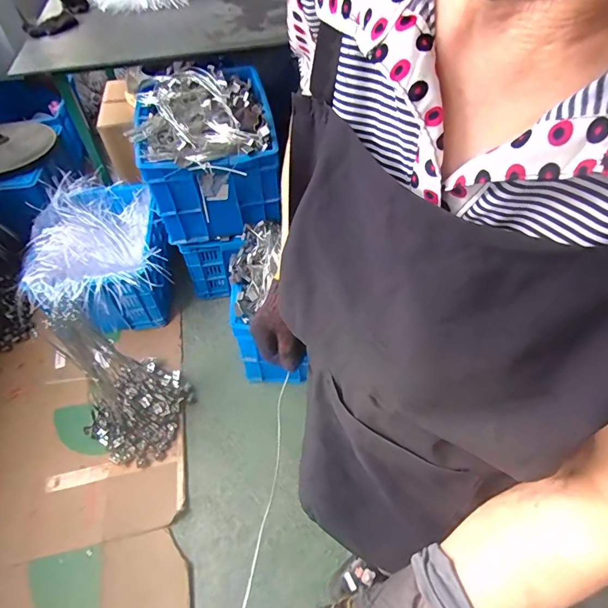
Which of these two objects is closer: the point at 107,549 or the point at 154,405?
the point at 107,549

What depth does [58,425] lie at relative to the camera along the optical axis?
4.523 ft

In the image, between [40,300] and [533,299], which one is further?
[40,300]

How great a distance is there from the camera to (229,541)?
1164 mm

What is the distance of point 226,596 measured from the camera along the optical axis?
108.2cm

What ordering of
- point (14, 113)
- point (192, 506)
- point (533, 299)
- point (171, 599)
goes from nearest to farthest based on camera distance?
1. point (533, 299)
2. point (171, 599)
3. point (192, 506)
4. point (14, 113)

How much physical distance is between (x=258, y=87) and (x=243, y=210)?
1.337 feet

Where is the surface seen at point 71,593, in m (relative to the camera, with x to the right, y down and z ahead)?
(-0.614, 0.765, 1.109)

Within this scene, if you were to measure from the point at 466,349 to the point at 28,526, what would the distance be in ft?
4.768

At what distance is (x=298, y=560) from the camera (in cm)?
112.9

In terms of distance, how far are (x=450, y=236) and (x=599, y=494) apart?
0.233 m

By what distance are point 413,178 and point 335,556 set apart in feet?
3.915

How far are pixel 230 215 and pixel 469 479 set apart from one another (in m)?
1.177

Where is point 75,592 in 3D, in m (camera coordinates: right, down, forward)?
(-0.605, 0.764, 1.111)

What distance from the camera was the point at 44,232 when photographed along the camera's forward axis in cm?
147.3

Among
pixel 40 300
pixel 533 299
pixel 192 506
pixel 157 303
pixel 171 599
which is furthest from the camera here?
pixel 157 303

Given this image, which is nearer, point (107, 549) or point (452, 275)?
point (452, 275)

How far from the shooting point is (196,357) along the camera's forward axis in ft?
5.118

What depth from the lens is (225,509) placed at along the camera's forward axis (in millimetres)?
1229

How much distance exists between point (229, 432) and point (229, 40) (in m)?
1.308

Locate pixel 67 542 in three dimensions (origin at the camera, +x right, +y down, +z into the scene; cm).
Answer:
(-66.7, 67.3, 118.5)

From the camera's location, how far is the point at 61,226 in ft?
4.939

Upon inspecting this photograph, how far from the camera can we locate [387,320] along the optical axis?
10.69 inches
